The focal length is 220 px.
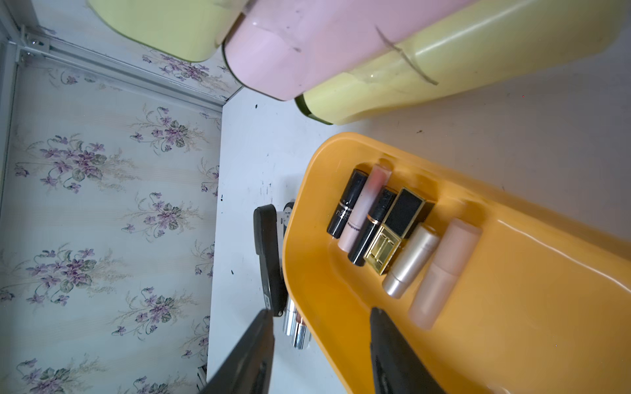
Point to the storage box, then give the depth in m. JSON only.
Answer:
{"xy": [512, 307], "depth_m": 0.146}

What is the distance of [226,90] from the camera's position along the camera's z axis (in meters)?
0.606

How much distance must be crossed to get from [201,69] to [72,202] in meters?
0.399

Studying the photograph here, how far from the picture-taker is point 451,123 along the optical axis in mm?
183

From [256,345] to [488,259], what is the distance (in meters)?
0.165

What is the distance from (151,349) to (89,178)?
427mm

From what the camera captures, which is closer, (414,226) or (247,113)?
(414,226)

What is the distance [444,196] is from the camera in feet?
0.592

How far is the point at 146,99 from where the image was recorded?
0.573 m

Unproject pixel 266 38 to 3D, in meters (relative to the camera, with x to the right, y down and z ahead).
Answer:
(-0.030, -0.087, 0.131)

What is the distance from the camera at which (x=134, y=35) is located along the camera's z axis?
0.132m

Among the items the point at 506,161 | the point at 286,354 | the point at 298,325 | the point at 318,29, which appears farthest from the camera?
the point at 286,354

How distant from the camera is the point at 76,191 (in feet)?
1.613

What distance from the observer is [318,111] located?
218 millimetres

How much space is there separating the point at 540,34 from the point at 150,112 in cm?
73.4

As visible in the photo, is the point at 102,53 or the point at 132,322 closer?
the point at 102,53

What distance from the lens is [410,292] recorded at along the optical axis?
19.7 cm

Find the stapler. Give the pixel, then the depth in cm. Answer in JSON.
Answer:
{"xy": [268, 246], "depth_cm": 30.4}

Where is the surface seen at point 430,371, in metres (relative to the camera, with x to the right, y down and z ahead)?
(0.093, 0.135, 0.181)

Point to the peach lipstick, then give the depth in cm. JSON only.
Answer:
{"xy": [443, 273], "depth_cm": 16.1}
